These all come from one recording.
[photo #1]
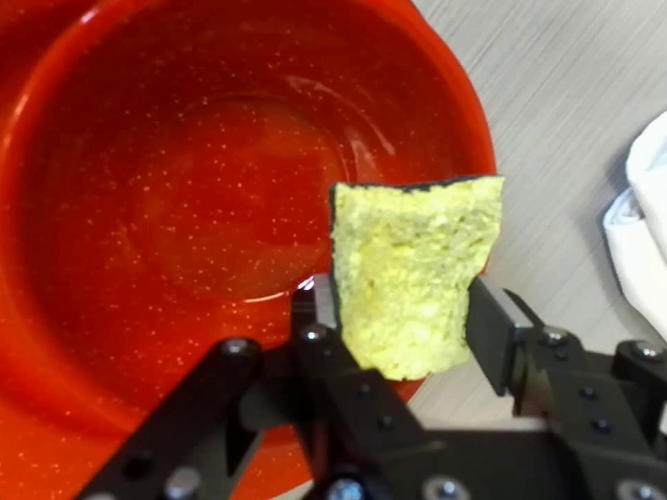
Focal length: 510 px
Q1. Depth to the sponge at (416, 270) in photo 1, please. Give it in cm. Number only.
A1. 15.7

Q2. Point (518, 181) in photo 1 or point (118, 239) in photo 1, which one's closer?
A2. point (118, 239) in photo 1

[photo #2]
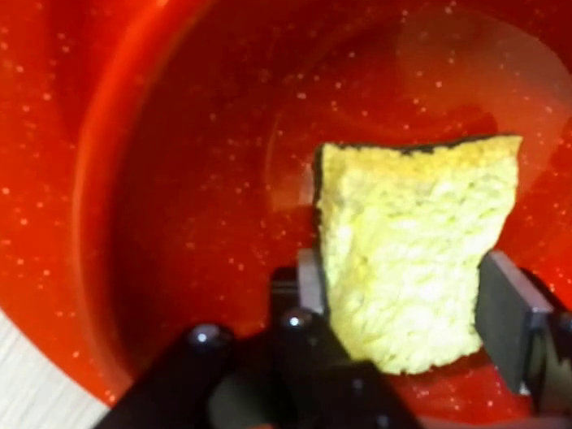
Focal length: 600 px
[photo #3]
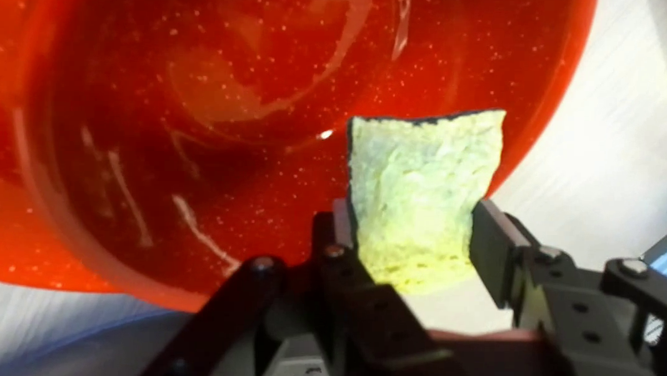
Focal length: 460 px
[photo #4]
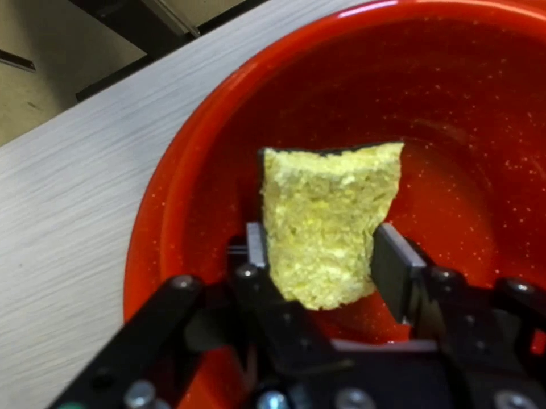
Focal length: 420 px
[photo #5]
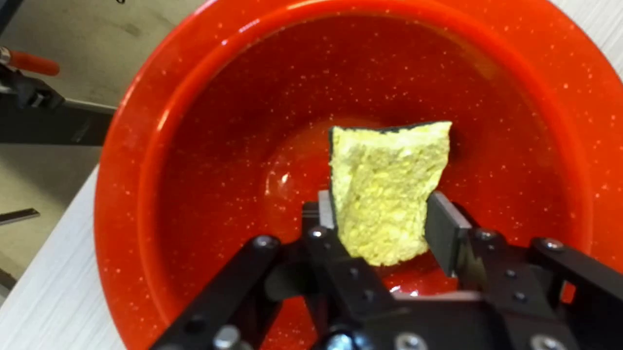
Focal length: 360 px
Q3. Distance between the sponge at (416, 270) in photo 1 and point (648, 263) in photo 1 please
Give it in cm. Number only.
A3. 16.3

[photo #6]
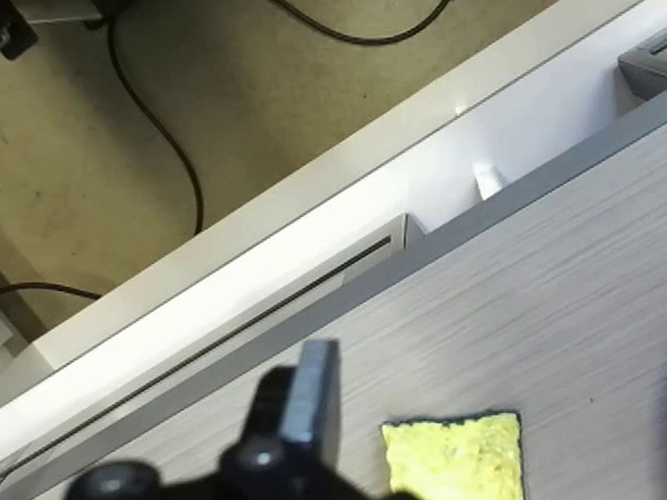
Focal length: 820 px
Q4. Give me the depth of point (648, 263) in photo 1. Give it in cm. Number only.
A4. 25.8

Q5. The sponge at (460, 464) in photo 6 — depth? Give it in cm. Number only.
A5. 29.7

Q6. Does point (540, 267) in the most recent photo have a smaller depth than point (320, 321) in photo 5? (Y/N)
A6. N

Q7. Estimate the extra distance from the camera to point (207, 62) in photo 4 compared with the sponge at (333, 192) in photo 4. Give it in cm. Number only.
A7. 3.7

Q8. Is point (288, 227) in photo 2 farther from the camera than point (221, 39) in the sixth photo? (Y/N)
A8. N

